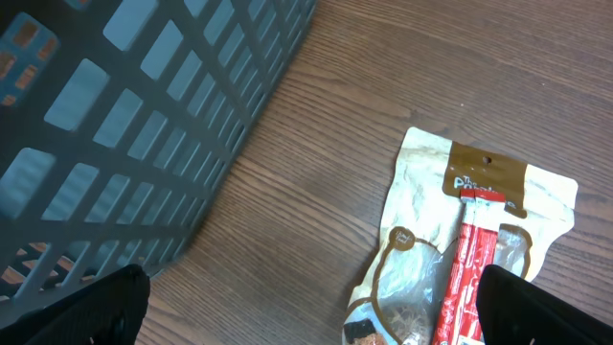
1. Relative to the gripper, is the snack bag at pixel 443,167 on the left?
No
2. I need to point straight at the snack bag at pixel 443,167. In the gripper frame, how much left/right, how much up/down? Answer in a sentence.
It's 128 millimeters to the right and 50 millimeters down in the gripper's frame.
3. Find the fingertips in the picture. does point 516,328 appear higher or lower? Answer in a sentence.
In the picture, point 516,328 appears lower than the fingertips.
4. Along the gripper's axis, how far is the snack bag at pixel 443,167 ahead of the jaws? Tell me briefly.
The snack bag at pixel 443,167: 194 millimeters.
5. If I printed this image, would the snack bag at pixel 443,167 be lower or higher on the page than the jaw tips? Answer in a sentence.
In the image, the snack bag at pixel 443,167 appears higher than the jaw tips.
